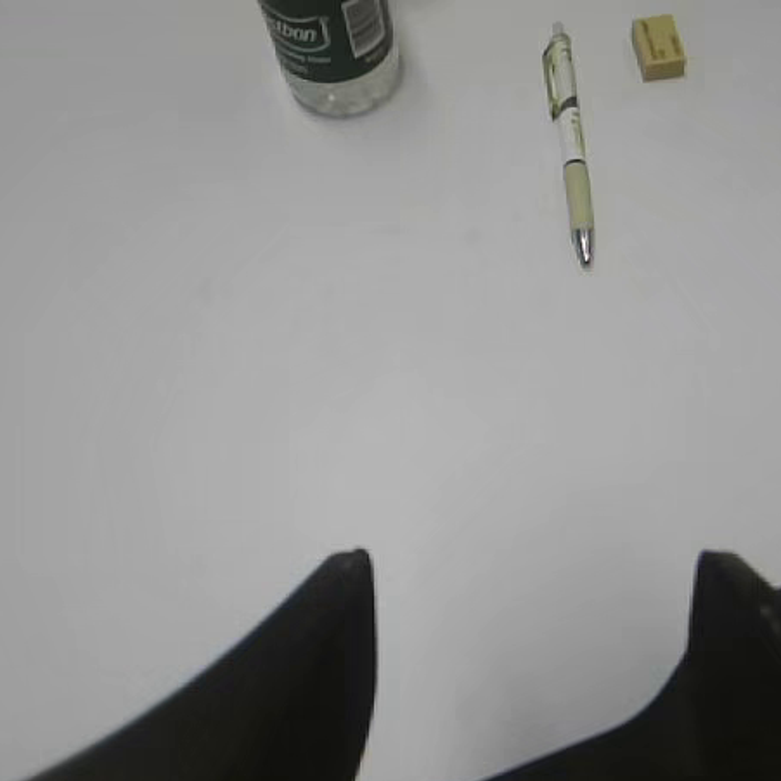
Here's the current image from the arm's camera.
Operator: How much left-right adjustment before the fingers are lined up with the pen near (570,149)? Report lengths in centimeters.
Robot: 2.4cm right
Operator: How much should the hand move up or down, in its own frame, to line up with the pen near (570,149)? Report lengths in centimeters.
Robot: 3.1cm up
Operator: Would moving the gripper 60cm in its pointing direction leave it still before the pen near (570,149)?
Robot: no
